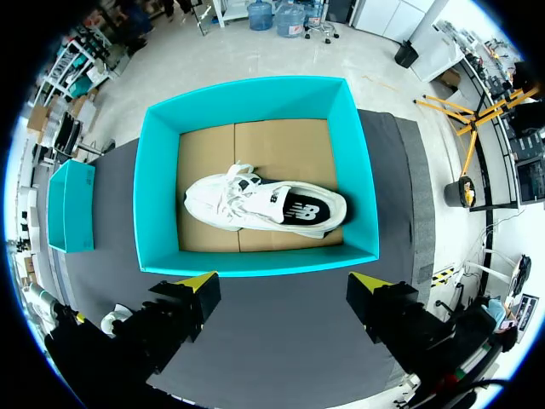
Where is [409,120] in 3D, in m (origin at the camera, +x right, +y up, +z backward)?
(0.366, 0.262, -0.383)

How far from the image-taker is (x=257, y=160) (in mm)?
358

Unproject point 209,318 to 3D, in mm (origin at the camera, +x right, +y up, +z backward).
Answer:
(-177, -257, -342)

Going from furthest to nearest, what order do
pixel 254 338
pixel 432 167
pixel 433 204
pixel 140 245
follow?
pixel 432 167 → pixel 433 204 → pixel 254 338 → pixel 140 245

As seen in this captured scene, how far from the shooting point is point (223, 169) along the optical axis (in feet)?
1.17

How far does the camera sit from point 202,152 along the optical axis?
1.168 feet

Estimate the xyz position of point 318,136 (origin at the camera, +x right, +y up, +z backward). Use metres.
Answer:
(0.075, 0.160, -0.364)

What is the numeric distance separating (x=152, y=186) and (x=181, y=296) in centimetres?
29.3

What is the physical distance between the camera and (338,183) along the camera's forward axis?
1.161ft

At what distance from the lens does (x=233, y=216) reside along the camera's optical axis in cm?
26.5

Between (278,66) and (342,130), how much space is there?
1447 millimetres

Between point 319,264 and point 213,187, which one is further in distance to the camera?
point 213,187

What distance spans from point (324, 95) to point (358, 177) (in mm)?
168

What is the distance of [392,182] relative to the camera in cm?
36.8

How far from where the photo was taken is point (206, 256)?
305mm

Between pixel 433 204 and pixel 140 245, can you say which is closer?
pixel 140 245

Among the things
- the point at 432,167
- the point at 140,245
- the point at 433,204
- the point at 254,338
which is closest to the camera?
the point at 140,245

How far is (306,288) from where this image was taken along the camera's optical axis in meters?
0.35

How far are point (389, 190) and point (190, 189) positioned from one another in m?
0.43

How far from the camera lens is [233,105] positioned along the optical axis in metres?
0.29

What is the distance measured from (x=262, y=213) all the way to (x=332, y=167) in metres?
0.20

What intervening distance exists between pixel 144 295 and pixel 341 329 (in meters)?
0.53

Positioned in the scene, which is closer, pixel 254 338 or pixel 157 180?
pixel 157 180
